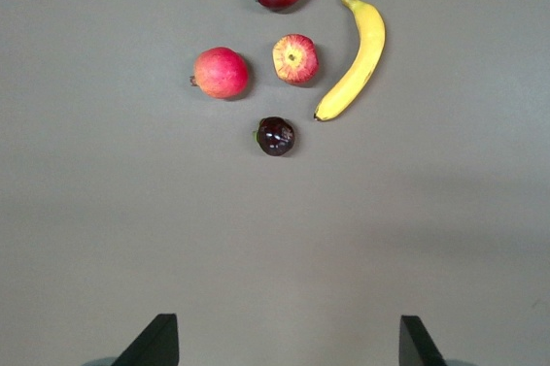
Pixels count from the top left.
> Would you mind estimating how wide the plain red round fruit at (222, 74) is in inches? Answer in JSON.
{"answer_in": 3.2}
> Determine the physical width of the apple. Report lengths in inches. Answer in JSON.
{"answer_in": 2.5}
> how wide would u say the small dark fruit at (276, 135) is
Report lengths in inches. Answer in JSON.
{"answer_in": 2.4}
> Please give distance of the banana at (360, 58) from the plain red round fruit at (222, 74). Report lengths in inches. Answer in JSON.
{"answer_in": 8.1}
